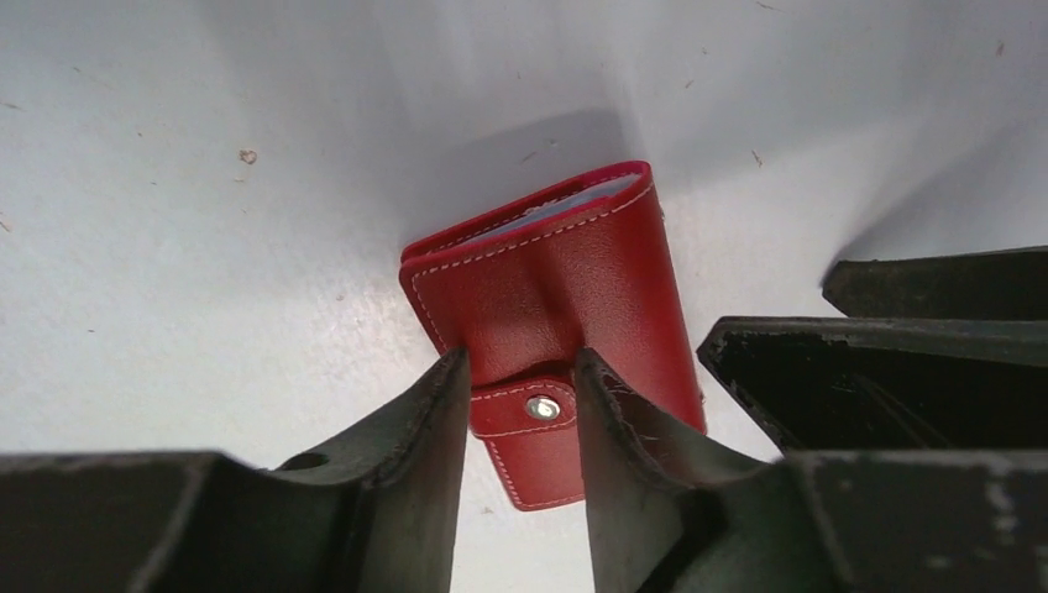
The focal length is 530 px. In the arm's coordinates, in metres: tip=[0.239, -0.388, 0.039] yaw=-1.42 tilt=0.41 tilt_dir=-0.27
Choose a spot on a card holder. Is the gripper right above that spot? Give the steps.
Card holder: at (540, 281)
Where the gripper would land: (520, 359)
Error right in the image ≈ 0.005 m
Error up in the image ≈ 0.025 m
Image right, in the arm's axes = (cos(yaw), sin(yaw)) = (cos(-1.42), sin(-1.42)) = (0.150, -0.989)
Image up, in the arm's axes = (-sin(yaw), cos(yaw)) = (0.989, 0.150)
Move = error right * image right + error up * image up = 0.005 * (0.150, -0.989) + 0.025 * (0.989, 0.150) = (0.025, -0.001) m
New position = tip + move = (0.239, -0.388) + (0.025, -0.001) = (0.264, -0.389) m
Length of the move = sqrt(0.025^2 + (-0.001)^2) = 0.025 m
Lined up (within 0.02 m)? 0.025 >= 0.02, so no
